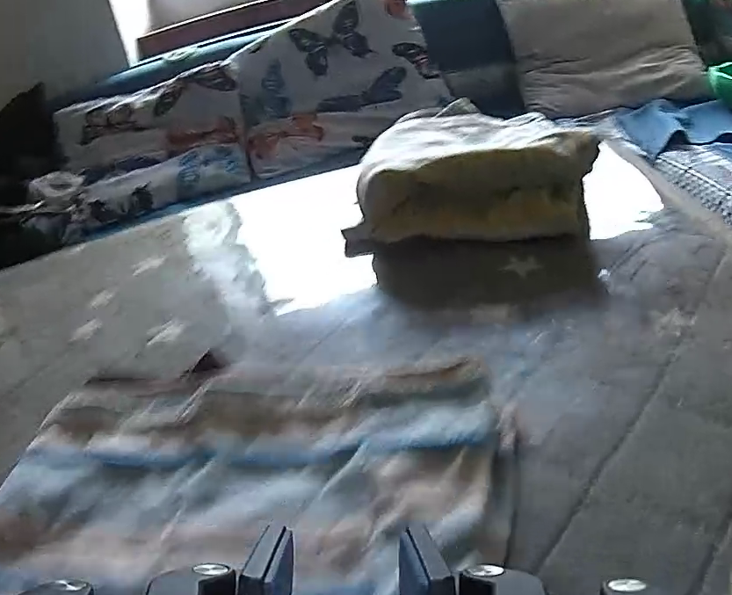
For the log: distance between pixel (532, 100) and pixel (305, 20), in mm? -> 686 millimeters.
Is pixel (527, 7) located more distant from the camera compared to pixel (206, 432)? Answer yes or no. -> Yes.
For this image, determine the depth of pixel (532, 100). Use mm. -> 1801 millimeters.
Pixel (34, 268) is how far from the camera, in mm? -> 568 millimeters.
Work out which of pixel (669, 388) and pixel (133, 538) is closer to the camera. -> Pixel (133, 538).
Along the viewing direction, how far away is pixel (305, 20), in mm? -> 1778 millimeters.
